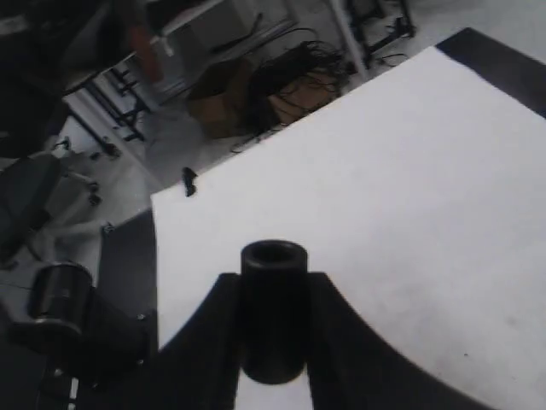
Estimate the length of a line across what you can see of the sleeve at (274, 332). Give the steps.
Actual span: about 3.7 cm
Endpoints: (274, 240), (274, 384)
Span in pixels = 384 - 240 = 144 px
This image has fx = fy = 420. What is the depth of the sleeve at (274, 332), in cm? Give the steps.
Depth = focal length * actual span / span in pixels = 420 * 3.7 / 144 = 10.8 cm
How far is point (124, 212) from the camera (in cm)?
222.1
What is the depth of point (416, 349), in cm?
42.2
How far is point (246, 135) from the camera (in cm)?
218.2
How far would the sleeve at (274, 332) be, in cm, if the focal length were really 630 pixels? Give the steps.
Depth = focal length * actual span / span in pixels = 630 * 3.7 / 144 = 16.2 cm
